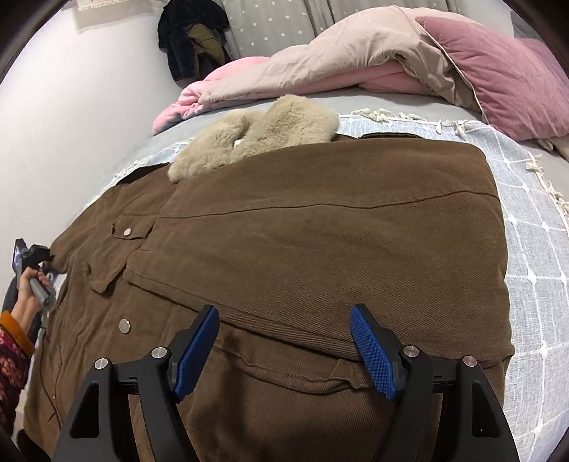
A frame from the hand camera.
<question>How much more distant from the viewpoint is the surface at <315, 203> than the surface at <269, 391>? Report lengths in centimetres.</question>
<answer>8.7 centimeters</answer>
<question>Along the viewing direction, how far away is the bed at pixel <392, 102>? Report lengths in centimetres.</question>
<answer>41.6 centimeters</answer>
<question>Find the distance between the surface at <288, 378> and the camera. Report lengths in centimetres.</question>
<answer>10.0 centimeters</answer>
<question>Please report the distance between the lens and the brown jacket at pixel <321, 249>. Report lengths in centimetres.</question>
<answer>15.2 centimeters</answer>
